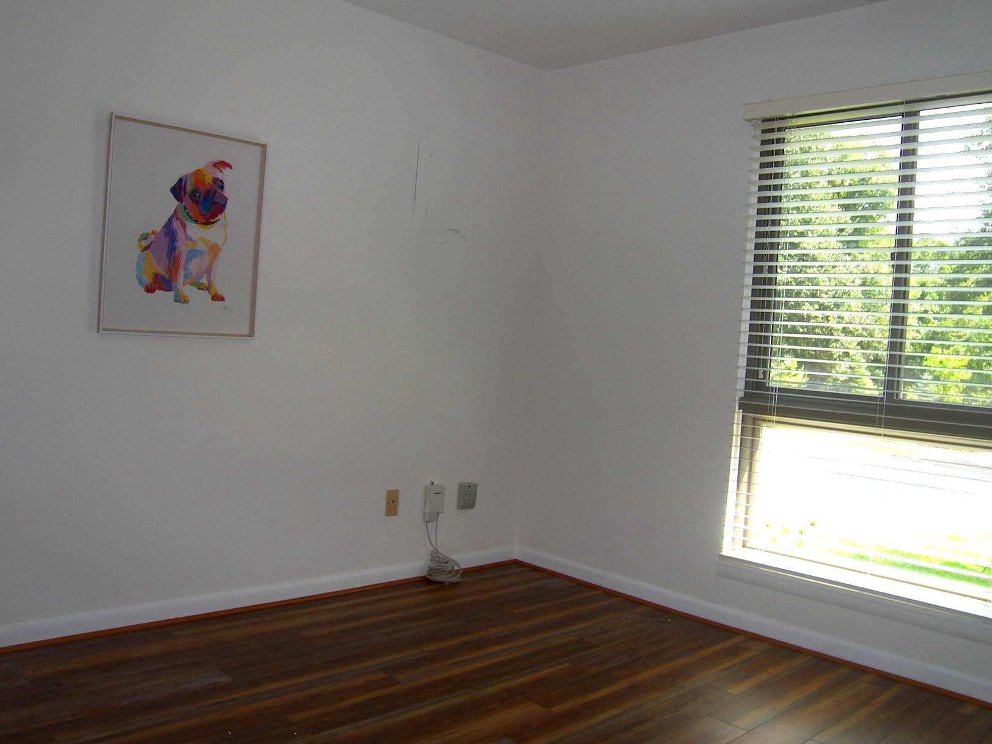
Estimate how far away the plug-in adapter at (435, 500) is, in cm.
409.5
